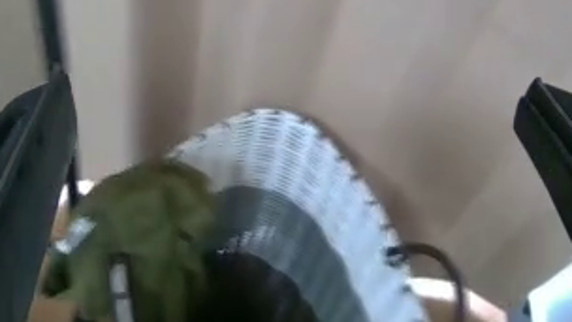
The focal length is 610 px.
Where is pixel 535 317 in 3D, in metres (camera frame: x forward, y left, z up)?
(1.154, -0.452, -0.282)

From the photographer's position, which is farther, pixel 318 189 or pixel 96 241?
pixel 318 189

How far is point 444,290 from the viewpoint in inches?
48.54

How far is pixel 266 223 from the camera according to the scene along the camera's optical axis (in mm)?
995

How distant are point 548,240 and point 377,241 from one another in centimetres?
42.5

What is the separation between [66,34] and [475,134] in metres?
0.60

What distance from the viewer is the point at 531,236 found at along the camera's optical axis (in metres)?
1.05

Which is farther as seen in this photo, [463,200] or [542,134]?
[463,200]

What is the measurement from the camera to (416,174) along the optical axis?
0.99 m

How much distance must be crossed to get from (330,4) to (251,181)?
30.6 centimetres

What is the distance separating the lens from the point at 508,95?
31.81 inches

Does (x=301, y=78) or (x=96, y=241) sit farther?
(x=301, y=78)

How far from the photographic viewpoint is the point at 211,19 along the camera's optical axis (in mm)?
797

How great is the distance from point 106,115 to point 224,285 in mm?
349

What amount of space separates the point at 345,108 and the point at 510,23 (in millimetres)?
260

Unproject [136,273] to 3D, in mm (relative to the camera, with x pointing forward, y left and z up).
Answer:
(656, 159, -120)

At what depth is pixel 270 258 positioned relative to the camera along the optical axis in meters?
1.04

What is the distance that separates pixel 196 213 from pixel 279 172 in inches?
9.97

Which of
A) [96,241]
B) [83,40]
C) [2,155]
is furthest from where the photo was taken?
[83,40]

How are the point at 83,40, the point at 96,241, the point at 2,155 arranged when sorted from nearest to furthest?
the point at 2,155
the point at 96,241
the point at 83,40

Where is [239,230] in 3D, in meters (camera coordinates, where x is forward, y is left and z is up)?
(1.012, 0.075, -0.113)

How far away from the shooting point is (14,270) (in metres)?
0.14

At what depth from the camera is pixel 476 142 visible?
0.91 meters
